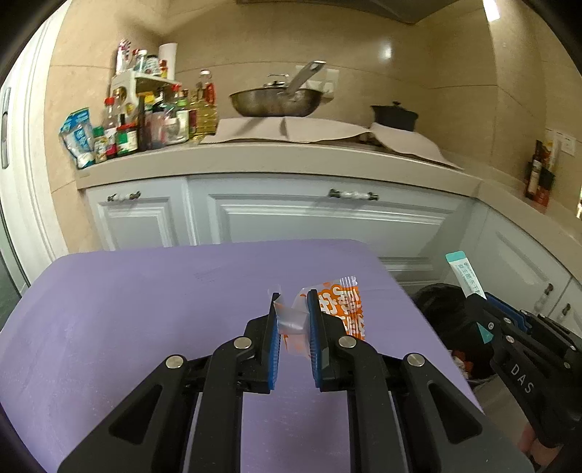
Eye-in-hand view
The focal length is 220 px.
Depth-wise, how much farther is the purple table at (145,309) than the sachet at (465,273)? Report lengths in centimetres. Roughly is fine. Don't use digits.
Ten centimetres
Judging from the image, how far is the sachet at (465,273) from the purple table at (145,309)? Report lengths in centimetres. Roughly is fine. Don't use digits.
Thirty-eight centimetres
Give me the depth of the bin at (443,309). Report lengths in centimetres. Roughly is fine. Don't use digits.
Forty-five centimetres
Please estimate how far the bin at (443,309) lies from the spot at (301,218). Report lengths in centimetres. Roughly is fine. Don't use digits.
Forty-three centimetres
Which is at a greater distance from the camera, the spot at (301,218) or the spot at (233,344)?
The spot at (301,218)
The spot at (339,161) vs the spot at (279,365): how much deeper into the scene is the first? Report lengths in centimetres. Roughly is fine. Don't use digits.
Twenty-three centimetres
